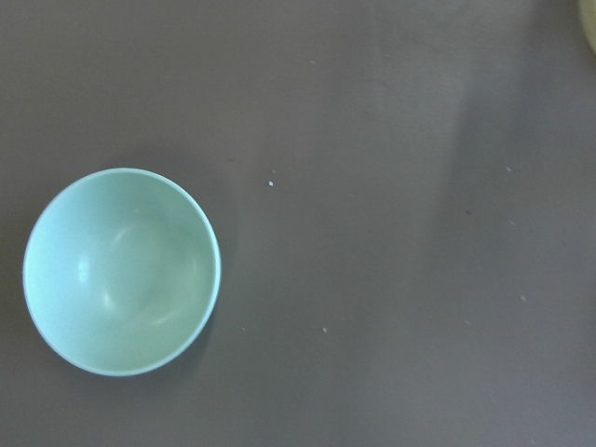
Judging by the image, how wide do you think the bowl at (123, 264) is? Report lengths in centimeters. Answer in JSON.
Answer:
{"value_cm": 13.2}
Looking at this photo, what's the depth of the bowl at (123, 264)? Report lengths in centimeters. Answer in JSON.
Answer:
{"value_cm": 33.4}
